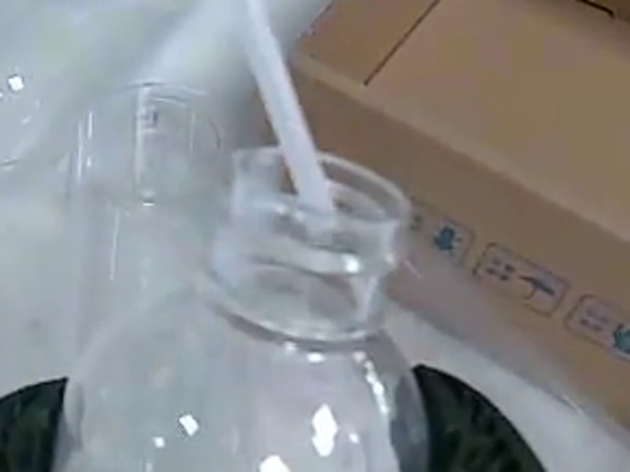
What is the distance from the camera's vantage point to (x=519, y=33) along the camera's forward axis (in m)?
0.325

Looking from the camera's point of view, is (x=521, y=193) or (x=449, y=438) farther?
(x=521, y=193)

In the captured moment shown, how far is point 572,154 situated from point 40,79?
154mm

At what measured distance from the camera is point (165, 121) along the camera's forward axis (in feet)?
0.899

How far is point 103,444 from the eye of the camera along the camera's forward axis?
0.122m

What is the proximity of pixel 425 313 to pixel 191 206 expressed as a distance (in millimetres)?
66

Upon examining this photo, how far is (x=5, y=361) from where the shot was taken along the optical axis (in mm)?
214

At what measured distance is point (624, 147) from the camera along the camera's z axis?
0.299 metres

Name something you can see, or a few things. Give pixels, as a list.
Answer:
- clear bottle (232, 464)

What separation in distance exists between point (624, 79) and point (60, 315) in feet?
0.636

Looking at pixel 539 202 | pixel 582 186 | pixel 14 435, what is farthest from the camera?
pixel 582 186

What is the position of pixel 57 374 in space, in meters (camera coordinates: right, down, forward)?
(-0.057, 0.031, 0.214)

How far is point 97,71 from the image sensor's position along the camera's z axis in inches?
11.12

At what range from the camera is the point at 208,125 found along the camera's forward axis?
0.277 m

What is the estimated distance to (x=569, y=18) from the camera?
335 millimetres

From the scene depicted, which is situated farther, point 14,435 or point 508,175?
point 508,175

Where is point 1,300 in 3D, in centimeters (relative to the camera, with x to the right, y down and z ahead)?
(-7.3, 1.5, 22.5)

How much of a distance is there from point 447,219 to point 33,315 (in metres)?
0.097
